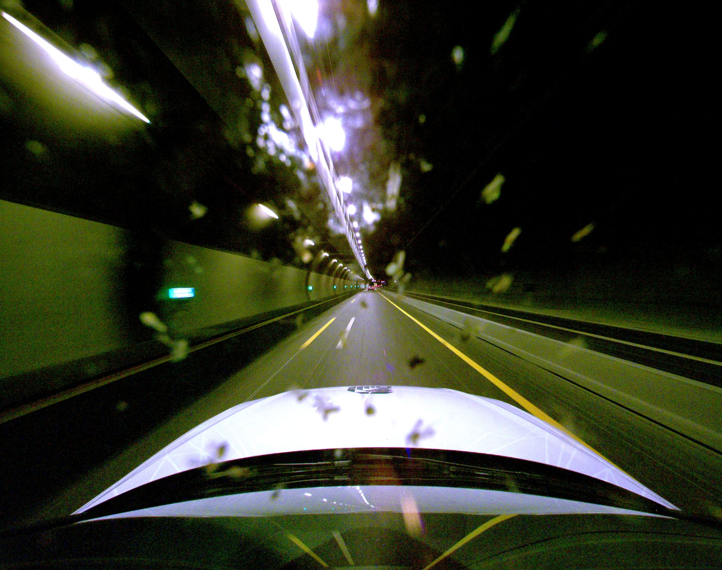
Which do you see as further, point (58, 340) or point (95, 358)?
point (95, 358)

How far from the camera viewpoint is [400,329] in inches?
376

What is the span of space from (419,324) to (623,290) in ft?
28.3

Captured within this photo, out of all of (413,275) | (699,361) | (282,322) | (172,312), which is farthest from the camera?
(413,275)

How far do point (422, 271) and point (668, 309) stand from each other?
41442mm

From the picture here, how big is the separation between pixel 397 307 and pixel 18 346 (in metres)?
15.9

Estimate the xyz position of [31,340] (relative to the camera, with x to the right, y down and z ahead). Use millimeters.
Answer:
(-6200, 1039, 5004)

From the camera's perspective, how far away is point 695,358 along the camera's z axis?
5.36 m

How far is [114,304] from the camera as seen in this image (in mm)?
6773

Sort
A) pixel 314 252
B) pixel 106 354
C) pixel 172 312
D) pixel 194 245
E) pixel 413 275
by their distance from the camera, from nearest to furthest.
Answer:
1. pixel 106 354
2. pixel 172 312
3. pixel 194 245
4. pixel 314 252
5. pixel 413 275

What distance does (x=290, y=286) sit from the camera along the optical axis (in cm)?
2194

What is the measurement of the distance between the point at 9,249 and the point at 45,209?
91cm

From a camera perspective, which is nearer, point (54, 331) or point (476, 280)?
point (54, 331)

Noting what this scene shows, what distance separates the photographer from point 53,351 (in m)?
5.30

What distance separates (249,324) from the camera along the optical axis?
36.2ft

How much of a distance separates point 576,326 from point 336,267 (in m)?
35.6

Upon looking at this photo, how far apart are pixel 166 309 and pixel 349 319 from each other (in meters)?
6.88

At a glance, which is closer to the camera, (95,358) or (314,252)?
(95,358)

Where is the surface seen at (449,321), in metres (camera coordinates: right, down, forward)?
(3.21, 1.44, 10.34)

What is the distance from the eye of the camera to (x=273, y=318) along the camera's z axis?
13.4 metres

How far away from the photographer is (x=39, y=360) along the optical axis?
5.03 metres

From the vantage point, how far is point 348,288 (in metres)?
76.4

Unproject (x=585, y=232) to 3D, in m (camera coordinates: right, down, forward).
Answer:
(10.08, -2.32, 12.41)
